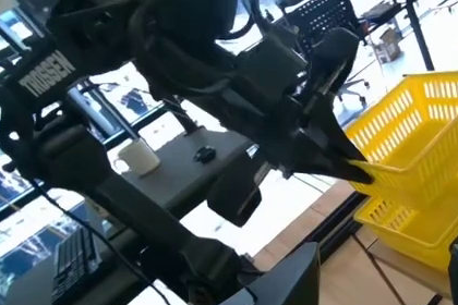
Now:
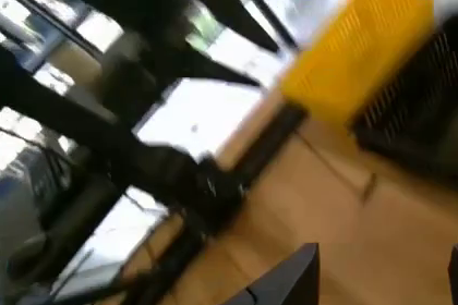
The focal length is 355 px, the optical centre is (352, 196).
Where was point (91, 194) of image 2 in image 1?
[115, 282]
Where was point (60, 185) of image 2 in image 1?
[87, 269]
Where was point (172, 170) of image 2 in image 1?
[219, 268]
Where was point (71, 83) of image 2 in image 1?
[128, 173]
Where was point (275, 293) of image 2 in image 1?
on the gripper
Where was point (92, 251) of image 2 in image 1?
out of view
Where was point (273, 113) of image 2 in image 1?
[320, 223]
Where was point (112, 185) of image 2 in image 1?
[140, 275]
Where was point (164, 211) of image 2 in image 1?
out of view
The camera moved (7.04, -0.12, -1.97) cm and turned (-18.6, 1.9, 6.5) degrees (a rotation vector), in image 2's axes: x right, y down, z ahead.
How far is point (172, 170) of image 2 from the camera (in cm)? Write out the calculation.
Same point in image 1: (219, 268)
Lens distortion: small
Without the rotation = (219, 268) rotated by (18.6, -1.9, -6.5) degrees = (211, 167)
Disparity in x = 211 - 172 = 39 px
Pixels from centre = 211 - 352 = -141 px
Depth = (focal length · move right - pixels from centre · move ahead) / disparity = (355 · 7.04 - (-141) · (-1.97)) / 39 = (2499.2 - 277.77) / 39 = 2221.43 / 39 = 57.0 cm
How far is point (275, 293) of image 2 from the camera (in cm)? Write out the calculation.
Same point in image 1: it moves with the camera, so can't triangulate
Depth by eye ≈ 7.1 cm
